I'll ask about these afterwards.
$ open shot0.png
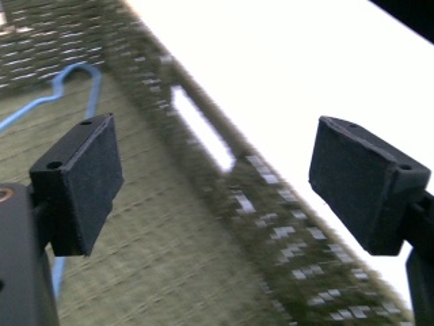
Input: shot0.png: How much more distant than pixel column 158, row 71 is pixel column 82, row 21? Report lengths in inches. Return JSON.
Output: {"estimate_in": 1.7}
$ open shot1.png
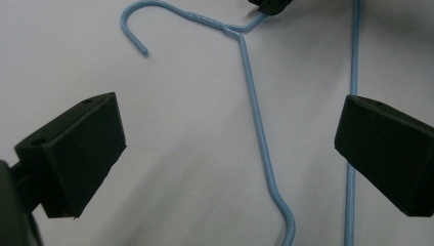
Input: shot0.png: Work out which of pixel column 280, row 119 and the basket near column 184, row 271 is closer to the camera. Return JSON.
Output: {"estimate": "basket near column 184, row 271"}
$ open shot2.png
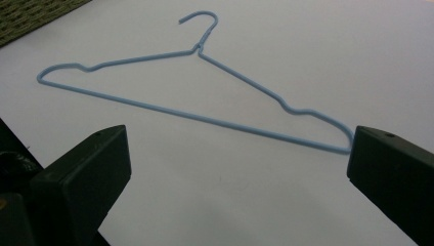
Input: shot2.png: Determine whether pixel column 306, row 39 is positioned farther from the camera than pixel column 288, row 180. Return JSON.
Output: {"estimate": true}
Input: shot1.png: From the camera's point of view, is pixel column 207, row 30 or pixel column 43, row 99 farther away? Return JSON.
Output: {"estimate": "pixel column 207, row 30"}
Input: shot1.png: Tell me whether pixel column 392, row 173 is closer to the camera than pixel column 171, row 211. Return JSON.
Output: {"estimate": true}
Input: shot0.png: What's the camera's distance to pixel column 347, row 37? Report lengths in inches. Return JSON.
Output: {"estimate_in": 21.3}
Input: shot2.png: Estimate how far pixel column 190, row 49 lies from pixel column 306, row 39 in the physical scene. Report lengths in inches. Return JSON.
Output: {"estimate_in": 6.4}
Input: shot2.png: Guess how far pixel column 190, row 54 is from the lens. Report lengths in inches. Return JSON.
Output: {"estimate_in": 12.2}
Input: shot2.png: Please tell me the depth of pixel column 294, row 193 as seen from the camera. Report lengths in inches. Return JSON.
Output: {"estimate_in": 7.8}
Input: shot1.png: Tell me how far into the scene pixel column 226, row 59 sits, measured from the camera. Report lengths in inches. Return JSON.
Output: {"estimate_in": 7.0}
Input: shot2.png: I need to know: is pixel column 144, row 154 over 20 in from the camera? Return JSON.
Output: {"estimate": false}
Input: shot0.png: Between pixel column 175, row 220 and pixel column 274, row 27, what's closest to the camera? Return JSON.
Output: {"estimate": "pixel column 175, row 220"}
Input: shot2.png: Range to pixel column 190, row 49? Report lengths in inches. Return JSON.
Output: {"estimate_in": 12.2}
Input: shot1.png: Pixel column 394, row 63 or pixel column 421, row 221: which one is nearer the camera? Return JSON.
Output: {"estimate": "pixel column 421, row 221"}
